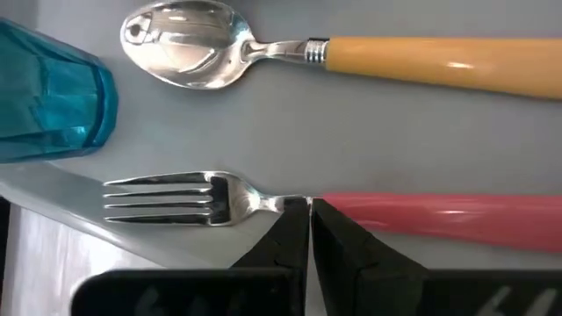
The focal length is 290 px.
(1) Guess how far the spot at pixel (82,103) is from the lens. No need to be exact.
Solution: 145 mm
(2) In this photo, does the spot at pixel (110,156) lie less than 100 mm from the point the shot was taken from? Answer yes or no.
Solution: no
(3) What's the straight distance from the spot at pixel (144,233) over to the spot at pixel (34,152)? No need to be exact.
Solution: 65 mm
